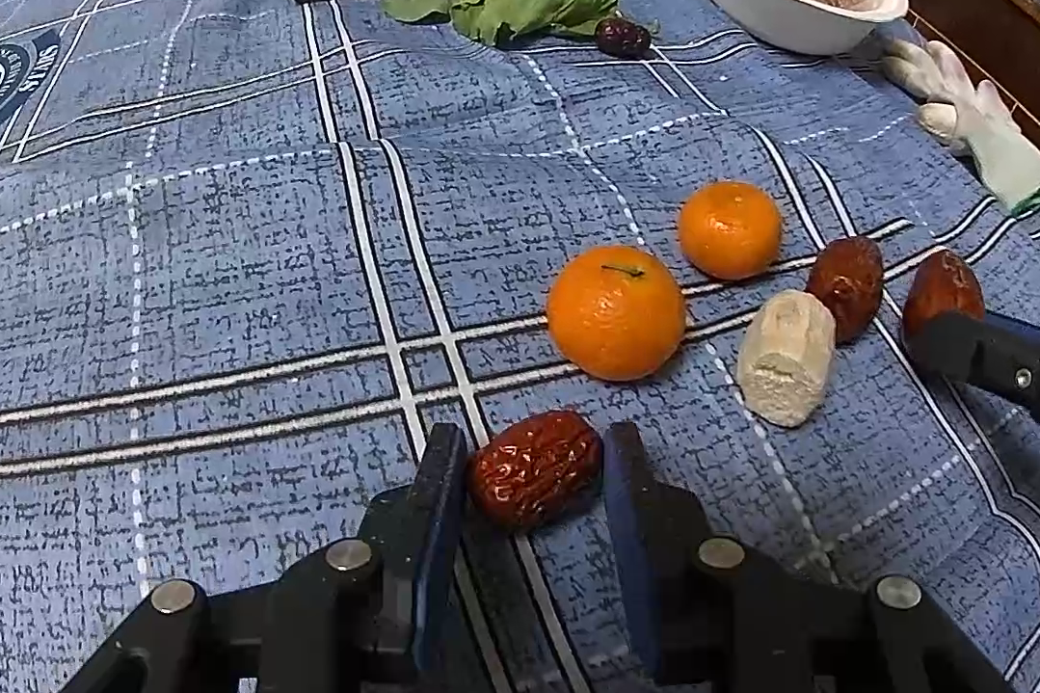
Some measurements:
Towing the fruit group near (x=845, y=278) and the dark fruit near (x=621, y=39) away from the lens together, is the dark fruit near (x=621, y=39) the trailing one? no
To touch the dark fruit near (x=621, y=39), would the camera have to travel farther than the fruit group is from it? yes
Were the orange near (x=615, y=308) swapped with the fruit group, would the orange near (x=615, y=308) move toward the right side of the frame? yes
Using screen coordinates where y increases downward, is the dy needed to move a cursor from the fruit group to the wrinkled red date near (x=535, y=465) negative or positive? positive
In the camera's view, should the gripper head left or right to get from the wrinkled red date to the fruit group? right
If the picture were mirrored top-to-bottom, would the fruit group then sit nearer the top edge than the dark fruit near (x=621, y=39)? yes
